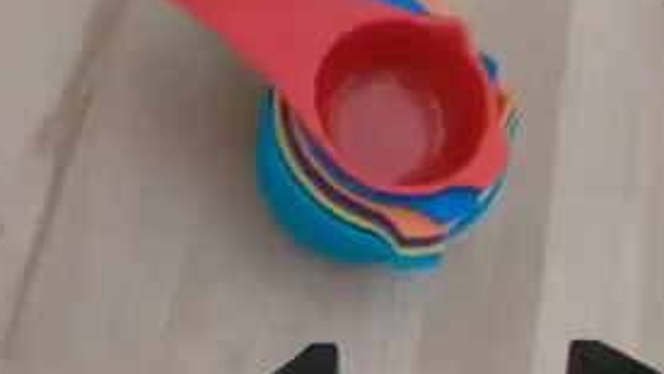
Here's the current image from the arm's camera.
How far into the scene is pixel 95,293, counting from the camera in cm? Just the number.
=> 27
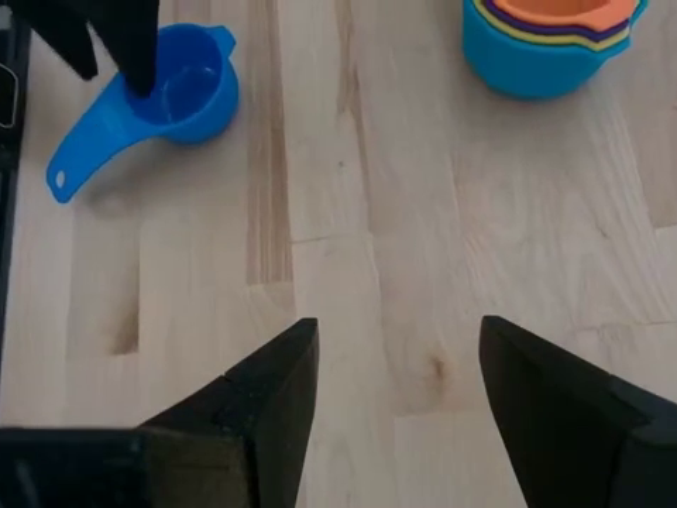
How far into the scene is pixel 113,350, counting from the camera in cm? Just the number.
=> 27
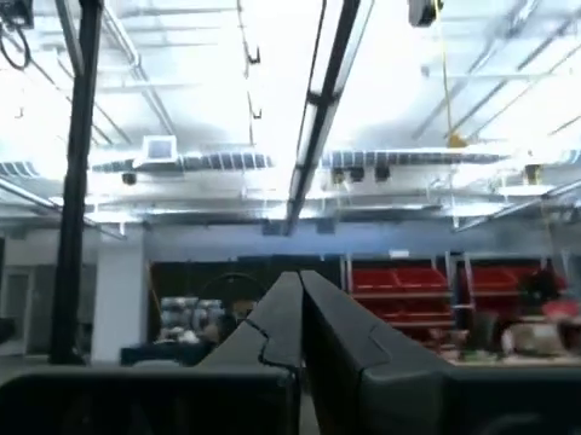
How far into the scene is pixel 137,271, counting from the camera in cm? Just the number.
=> 490
